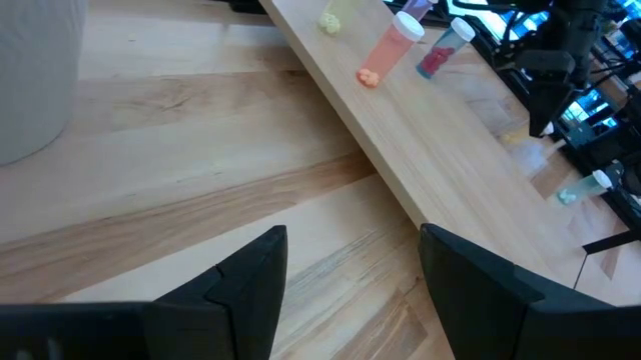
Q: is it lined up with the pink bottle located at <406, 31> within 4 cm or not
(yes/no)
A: No
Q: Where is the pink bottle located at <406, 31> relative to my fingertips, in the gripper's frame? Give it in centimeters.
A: right by 5.3, up by 8.1, forward by 17.9
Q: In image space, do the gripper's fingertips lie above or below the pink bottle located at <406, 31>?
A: Below
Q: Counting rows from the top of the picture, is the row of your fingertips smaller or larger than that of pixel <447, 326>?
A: Smaller
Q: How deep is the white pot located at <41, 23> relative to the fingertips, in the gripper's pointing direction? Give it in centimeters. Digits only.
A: 4.6
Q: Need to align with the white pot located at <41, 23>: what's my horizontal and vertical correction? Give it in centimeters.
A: left by 12.3, up by 7.2
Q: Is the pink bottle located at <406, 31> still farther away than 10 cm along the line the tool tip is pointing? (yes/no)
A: Yes
